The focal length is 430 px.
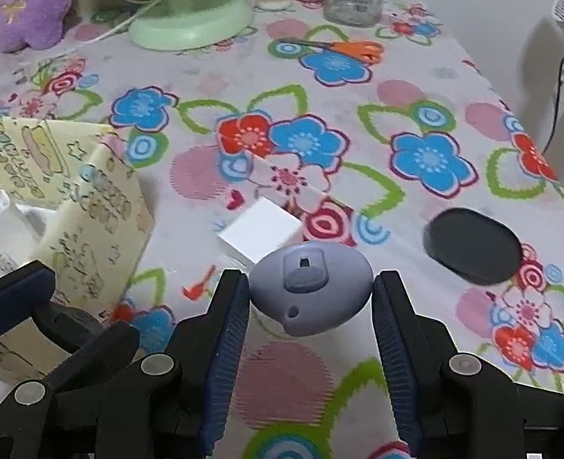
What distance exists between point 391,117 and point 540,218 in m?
0.171

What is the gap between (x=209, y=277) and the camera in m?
0.291

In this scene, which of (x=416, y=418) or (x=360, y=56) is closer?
(x=416, y=418)

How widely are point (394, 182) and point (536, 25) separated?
0.621m

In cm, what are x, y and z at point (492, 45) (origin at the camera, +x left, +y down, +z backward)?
(-40.6, -34.6, -69.8)

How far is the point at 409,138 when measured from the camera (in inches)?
14.68

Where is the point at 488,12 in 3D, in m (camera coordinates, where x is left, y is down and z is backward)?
(-0.375, -0.386, -0.641)

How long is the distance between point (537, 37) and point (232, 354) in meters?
0.877

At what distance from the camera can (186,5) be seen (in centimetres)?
49.4

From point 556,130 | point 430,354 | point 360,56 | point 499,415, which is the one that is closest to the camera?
point 499,415

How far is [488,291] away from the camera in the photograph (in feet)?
0.905

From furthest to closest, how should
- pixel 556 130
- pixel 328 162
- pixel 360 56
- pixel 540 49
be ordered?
1. pixel 556 130
2. pixel 540 49
3. pixel 360 56
4. pixel 328 162

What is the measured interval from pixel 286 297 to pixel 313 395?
14.3 centimetres

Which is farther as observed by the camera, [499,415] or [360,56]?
[360,56]

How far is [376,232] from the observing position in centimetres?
30.8

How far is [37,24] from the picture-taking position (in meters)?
0.477

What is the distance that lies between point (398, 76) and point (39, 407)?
453mm

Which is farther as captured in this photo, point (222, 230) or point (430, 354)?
point (222, 230)

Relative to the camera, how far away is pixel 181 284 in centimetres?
28.7

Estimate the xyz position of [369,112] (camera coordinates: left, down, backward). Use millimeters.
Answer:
(-85, -112, -398)

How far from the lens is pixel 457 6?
0.632m

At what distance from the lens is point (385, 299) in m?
0.107

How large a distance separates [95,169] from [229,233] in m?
0.099
